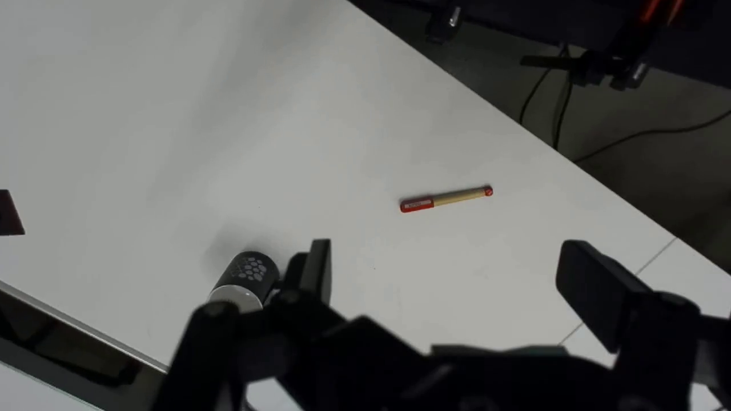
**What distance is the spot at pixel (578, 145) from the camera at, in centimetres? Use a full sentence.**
The z-distance from the camera to the spot at pixel (578, 145) is 134.0 centimetres.

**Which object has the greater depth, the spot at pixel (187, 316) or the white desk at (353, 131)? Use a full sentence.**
Between the spot at pixel (187, 316) and the white desk at (353, 131), the greater distance from the camera belongs to the spot at pixel (187, 316).

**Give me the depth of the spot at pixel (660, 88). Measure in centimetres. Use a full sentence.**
Measured from the camera, the spot at pixel (660, 88) is 127.1 centimetres away.

